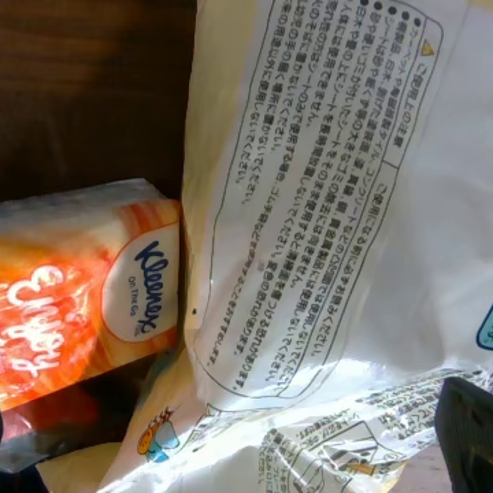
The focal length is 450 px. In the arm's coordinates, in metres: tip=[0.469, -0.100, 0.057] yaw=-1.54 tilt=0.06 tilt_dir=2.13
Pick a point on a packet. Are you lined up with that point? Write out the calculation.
Packet: pixel (18, 292)
Spot straight below the gripper: (217, 401)
Offset right in the picture ≈ -0.047 m
Offset up in the picture ≈ 0.017 m
Picture right, in the arm's axes = (cos(yaw), sin(yaw)) = (cos(-1.54), sin(-1.54)) = (0.031, -1.000)
Picture up, in the arm's axes = (-sin(yaw), cos(yaw)) = (1.000, 0.031)
Move = offset right × picture right + offset up × picture up = -0.047 × (0.031, -1.000) + 0.017 × (1.000, 0.031) = (0.016, 0.048) m
Target = tip + move = (0.469, -0.100) + (0.016, 0.048) = (0.485, -0.052) m
Distance to move = √(0.016² + 0.048²) = 0.051 m
Lined up (within 0.02 m)? 0.051 ≥ 0.02, so no
